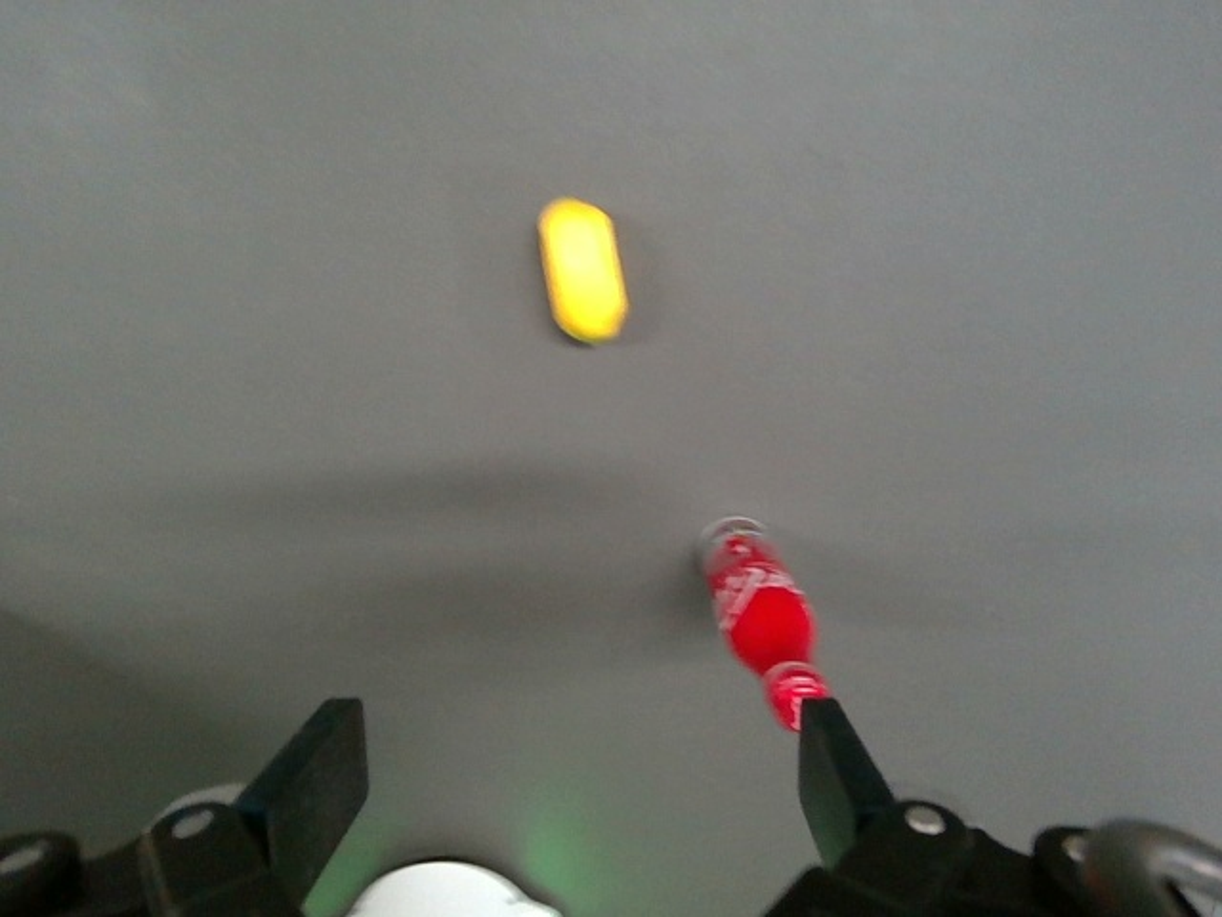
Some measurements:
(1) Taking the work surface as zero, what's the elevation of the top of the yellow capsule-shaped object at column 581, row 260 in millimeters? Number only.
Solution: 47
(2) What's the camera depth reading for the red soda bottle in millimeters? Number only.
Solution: 388
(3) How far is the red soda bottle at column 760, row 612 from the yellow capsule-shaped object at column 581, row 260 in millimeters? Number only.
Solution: 215
